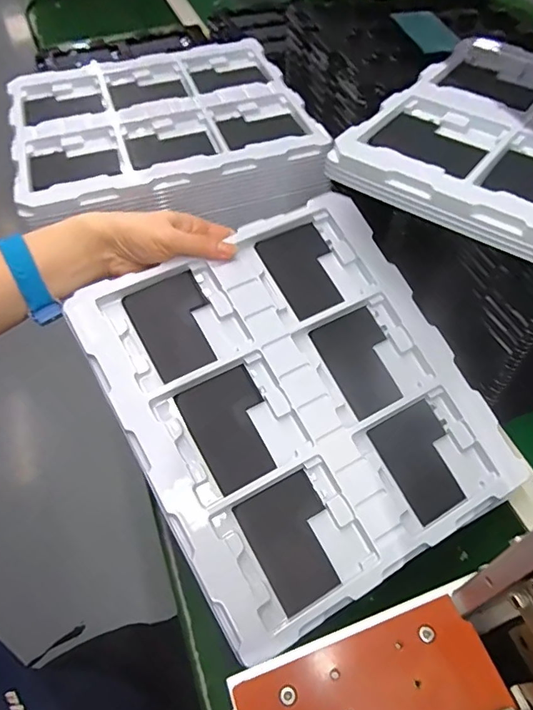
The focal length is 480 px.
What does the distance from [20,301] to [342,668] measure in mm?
348

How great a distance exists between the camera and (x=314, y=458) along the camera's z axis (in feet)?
1.244

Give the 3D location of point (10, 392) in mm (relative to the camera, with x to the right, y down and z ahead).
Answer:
(-349, 54, 680)

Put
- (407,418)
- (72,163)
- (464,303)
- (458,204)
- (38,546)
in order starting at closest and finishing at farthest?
1. (458,204)
2. (407,418)
3. (464,303)
4. (72,163)
5. (38,546)

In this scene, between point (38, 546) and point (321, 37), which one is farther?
point (38, 546)

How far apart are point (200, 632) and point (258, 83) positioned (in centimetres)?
59.3

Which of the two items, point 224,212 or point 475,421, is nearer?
point 475,421

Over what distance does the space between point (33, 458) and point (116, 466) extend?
0.406 ft

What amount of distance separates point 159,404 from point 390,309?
0.729 ft

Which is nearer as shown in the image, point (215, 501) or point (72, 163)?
point (215, 501)

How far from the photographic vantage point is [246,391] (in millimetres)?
397

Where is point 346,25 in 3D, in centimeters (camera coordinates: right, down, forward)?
(9.4, -38.1, 58.8)

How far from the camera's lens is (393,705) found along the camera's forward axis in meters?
0.243

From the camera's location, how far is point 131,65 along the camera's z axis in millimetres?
657

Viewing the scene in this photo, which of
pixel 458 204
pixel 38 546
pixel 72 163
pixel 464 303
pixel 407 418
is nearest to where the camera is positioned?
pixel 458 204

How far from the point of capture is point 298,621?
0.330 metres

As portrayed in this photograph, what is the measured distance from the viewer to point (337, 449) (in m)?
0.382

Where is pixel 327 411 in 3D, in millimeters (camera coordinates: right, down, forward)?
(51, 47, 392)

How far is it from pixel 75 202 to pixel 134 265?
0.107 m

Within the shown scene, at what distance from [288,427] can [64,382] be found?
1.461ft

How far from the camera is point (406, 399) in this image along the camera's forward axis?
0.408 metres

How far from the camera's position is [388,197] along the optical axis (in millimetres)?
380

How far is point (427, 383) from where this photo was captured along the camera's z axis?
0.420 meters
